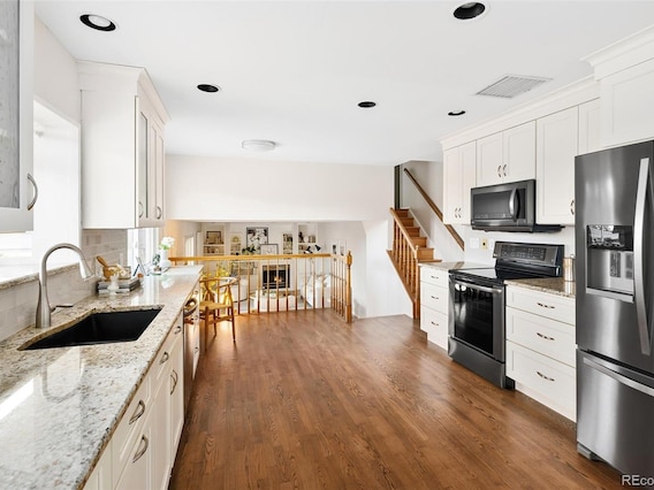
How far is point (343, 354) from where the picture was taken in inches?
153

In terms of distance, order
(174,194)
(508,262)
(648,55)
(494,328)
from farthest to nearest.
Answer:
(174,194) > (508,262) > (494,328) > (648,55)

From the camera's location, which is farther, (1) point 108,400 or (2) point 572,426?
(2) point 572,426

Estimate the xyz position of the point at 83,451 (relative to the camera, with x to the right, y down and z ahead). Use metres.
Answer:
(-0.52, 0.44, 0.79)

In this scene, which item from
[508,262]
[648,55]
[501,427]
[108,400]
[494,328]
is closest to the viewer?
[108,400]

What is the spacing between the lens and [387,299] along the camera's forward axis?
631cm

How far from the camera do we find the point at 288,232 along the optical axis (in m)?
10.7

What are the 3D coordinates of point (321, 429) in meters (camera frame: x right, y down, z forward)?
(-0.03, 1.22, 2.44)

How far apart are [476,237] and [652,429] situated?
8.94 ft

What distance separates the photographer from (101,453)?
2.71 feet

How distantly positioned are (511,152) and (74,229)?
11.5 ft

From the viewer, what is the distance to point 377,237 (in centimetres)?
633

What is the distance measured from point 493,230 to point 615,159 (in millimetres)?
1899

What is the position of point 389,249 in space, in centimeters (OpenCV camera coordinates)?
(105, 7, 615)

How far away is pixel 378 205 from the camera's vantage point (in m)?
5.99

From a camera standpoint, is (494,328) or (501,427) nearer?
(501,427)

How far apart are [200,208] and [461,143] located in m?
3.57

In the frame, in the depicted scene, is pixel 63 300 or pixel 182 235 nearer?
pixel 63 300

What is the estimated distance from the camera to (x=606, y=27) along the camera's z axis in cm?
192

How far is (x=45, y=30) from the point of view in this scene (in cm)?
194

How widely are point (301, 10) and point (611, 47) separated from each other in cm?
179

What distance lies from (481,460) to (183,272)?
313 cm

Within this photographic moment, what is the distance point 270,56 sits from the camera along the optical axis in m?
2.26
